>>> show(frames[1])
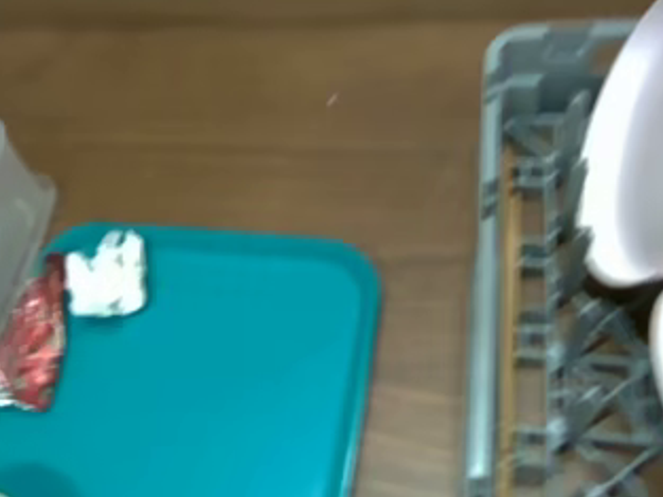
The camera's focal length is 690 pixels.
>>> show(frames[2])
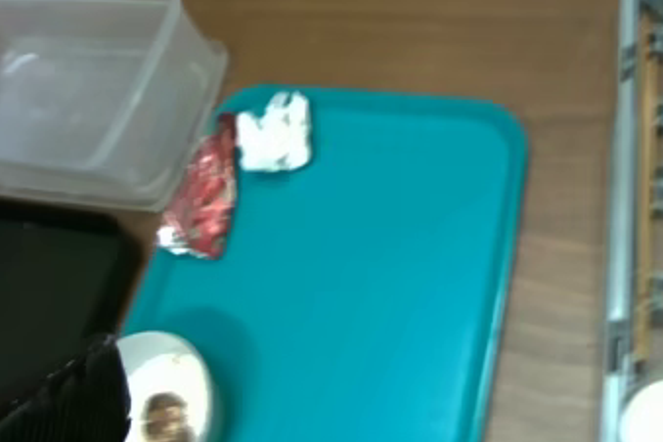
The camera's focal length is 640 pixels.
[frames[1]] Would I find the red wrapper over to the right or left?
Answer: left
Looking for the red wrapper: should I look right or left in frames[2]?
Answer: left
